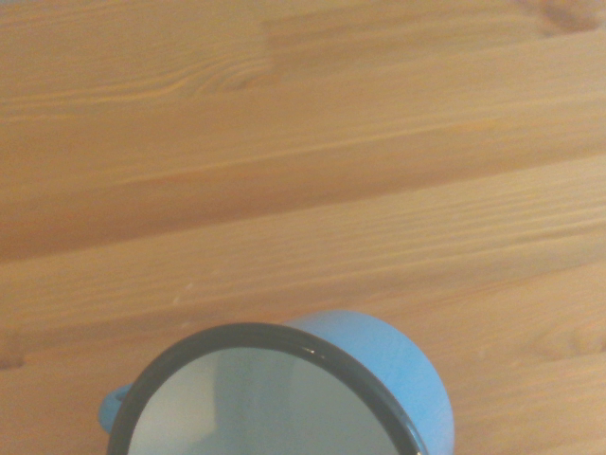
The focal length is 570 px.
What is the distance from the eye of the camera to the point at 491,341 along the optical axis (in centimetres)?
29.3

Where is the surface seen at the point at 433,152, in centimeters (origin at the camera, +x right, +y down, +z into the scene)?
(7.5, -4.6, 32.3)

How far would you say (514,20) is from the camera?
352 millimetres

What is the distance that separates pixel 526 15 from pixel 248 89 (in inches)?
6.95

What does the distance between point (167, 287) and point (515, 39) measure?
0.822 ft

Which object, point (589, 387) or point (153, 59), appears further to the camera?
point (153, 59)

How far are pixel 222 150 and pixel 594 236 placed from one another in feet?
0.678

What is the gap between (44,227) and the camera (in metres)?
0.307

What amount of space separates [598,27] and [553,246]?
148 millimetres

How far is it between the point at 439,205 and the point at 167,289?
0.153 metres

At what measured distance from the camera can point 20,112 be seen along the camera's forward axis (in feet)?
1.068

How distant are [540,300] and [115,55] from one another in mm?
273

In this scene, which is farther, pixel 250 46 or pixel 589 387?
pixel 250 46

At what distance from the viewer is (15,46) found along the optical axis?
0.337m

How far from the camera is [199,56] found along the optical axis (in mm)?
338

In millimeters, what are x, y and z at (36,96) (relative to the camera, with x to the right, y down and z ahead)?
(-150, -78, 328)

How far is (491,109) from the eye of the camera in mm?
332

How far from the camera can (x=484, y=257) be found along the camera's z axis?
305 mm

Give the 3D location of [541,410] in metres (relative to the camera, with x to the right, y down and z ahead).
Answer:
(0.118, 0.087, 0.284)

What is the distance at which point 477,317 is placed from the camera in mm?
296
